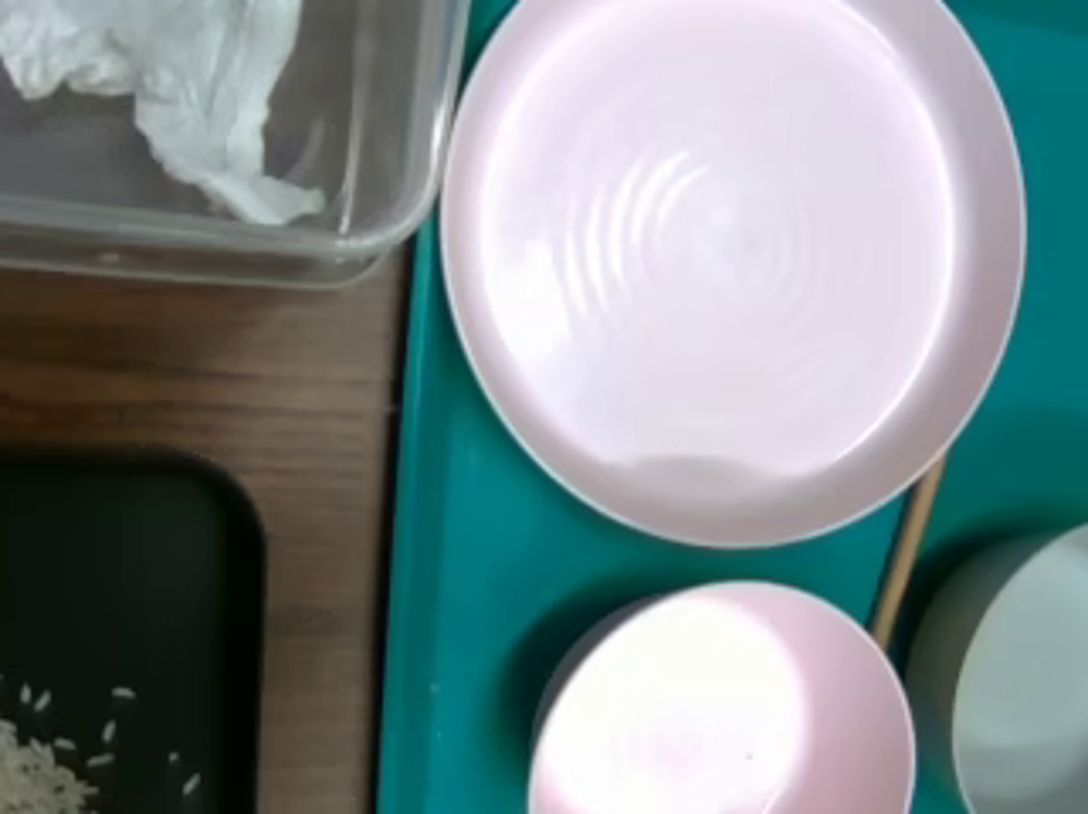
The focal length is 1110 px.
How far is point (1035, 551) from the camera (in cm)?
34.3
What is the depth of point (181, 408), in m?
0.313
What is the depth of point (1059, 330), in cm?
38.1
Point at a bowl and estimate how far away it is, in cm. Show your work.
Position in the image: (723, 764)
Opposite edges: (530, 783), (913, 783)
Apparent size = 913 − 530 = 383 px
Real size ≈ 11.7 cm
Depth = focal length × real size / apparent size = 1110 × 11.7 / 383 = 33.9 cm
